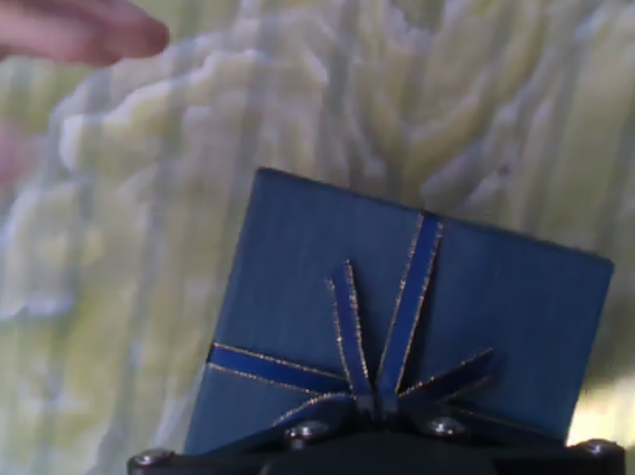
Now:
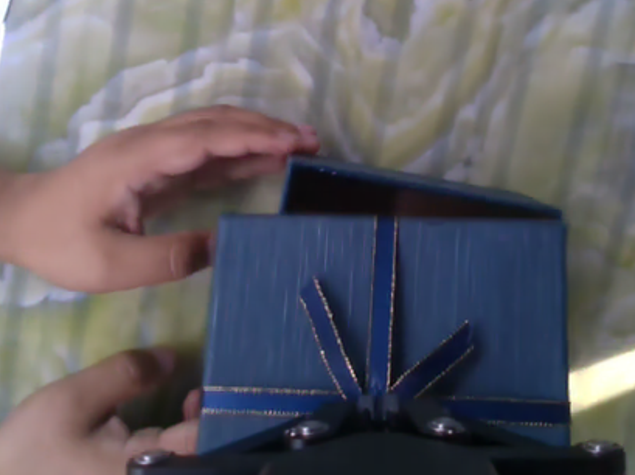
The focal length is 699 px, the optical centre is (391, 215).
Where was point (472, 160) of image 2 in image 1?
[509, 168]
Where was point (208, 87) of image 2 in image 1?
[209, 80]
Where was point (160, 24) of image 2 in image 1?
[157, 5]
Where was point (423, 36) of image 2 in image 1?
[457, 26]
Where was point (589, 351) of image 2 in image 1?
[633, 385]
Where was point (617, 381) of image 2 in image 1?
out of view
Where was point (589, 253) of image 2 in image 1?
out of view
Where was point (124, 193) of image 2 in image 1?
moved
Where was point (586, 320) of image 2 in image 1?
[630, 352]
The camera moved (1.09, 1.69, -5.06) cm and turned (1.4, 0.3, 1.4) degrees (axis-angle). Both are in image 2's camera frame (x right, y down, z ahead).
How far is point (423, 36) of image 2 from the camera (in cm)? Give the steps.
Same point in image 1: (457, 26)
Lens distortion: small
Without the rotation = (457, 26) rotated by (-1.4, -0.3, -1.4) degrees = (449, 43)
Shift in x = 449 - 423 = 26 px
Pixels from centre = 449 - 391 = 58 px
Depth = (focal length * move right - pixels from centre * move ahead) / shift = (699 * 1.09 - 58 * (-5.06)) / 26 = (761.91 - (-293.48)) / 26 = 1055.39 / 26 = 40.6 cm
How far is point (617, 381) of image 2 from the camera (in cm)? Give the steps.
Same point in image 1: out of view, so can't triangulate
Depth ~ 44.9 cm
